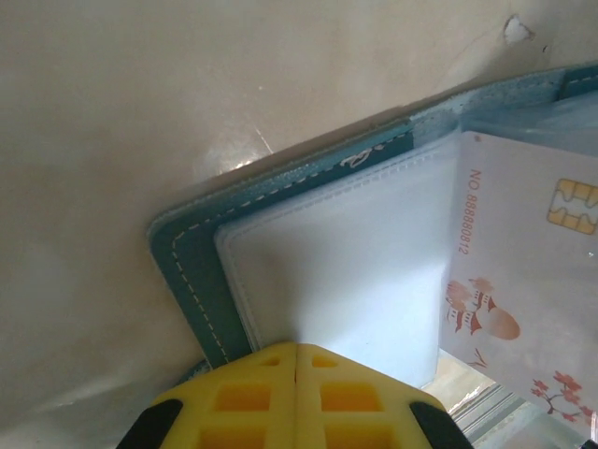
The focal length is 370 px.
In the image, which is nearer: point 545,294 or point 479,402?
point 545,294

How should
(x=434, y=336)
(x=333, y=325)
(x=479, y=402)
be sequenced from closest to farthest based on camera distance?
1. (x=333, y=325)
2. (x=434, y=336)
3. (x=479, y=402)

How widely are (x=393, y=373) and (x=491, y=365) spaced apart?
0.029m

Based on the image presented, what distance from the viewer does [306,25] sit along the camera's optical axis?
0.060 m

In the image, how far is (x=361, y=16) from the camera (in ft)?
0.209

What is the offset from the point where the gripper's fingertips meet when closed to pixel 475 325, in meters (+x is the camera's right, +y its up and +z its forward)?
(0.049, 0.008, 0.005)

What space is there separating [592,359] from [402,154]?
0.188ft

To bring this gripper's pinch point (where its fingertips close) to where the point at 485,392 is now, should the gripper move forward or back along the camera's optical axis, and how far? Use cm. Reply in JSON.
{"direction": "forward", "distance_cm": 12.0}

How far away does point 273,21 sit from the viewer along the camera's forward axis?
0.188 feet

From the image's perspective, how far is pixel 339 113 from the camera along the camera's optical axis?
71 mm

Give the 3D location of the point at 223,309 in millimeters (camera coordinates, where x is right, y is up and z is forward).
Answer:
(-14, -17, 75)

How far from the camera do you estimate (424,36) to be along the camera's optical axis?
0.236 feet

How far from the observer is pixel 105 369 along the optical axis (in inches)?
2.94

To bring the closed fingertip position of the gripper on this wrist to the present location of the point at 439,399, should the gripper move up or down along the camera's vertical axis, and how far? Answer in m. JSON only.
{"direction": "down", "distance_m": 0.051}

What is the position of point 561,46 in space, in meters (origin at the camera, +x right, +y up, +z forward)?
(0.069, 0.046, 0.093)

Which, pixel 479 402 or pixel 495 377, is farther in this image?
pixel 479 402

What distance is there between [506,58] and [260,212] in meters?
0.070

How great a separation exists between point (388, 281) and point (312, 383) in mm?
33

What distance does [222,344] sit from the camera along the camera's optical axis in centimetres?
8.0

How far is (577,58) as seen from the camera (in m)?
0.099

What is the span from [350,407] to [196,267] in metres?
0.041

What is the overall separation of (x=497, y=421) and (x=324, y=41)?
297mm

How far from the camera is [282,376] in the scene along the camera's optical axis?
0.238 ft

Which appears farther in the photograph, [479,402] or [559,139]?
[479,402]

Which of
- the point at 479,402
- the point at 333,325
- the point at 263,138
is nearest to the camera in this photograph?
the point at 263,138

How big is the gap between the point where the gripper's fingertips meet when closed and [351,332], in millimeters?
16

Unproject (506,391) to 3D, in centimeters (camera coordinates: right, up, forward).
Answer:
(14.0, -10.7, 23.8)
